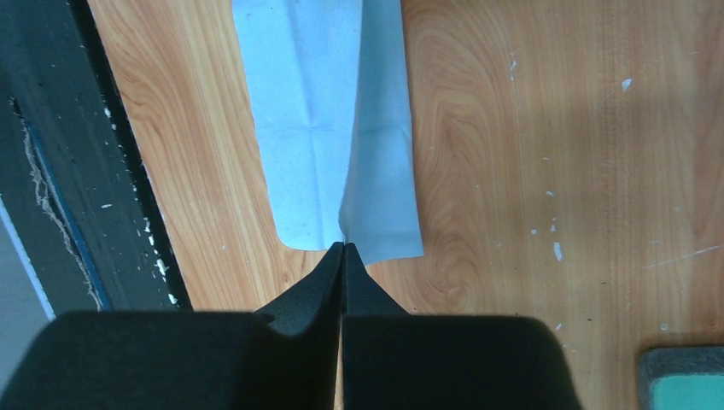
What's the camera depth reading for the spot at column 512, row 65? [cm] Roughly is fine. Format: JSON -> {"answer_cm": 14}
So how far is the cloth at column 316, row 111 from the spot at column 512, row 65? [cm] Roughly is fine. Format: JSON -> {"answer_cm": 8}
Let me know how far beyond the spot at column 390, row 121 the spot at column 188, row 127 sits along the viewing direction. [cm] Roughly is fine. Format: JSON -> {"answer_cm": 3}
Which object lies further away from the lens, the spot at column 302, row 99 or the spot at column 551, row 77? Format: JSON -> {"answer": "spot at column 302, row 99"}
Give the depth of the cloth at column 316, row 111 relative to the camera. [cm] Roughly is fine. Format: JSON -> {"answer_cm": 17}
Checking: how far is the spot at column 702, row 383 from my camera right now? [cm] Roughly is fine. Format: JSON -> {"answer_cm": 14}
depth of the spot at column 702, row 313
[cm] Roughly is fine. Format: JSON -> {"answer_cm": 15}
